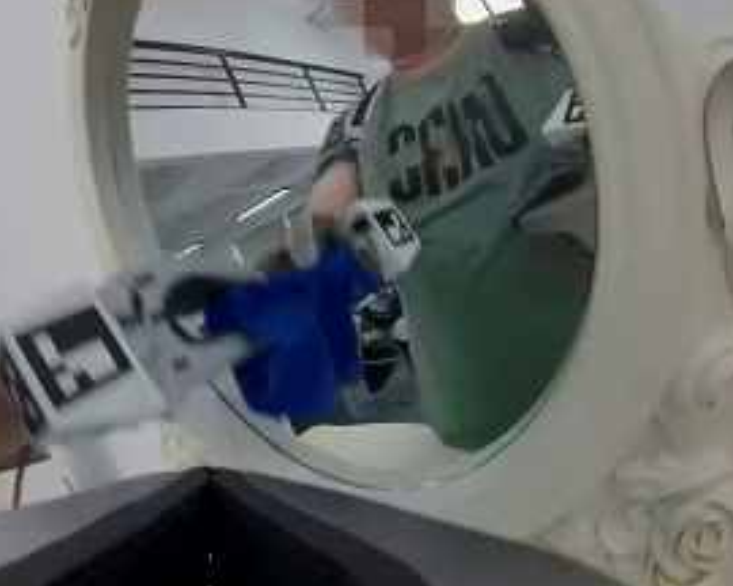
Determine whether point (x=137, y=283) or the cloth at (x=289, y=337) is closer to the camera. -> point (x=137, y=283)
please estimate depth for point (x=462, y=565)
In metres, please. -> 0.069
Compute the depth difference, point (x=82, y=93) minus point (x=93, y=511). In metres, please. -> 0.273
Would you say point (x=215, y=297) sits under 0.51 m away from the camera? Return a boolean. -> true
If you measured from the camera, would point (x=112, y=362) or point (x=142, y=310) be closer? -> point (x=112, y=362)
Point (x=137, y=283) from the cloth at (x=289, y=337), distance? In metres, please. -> 0.107
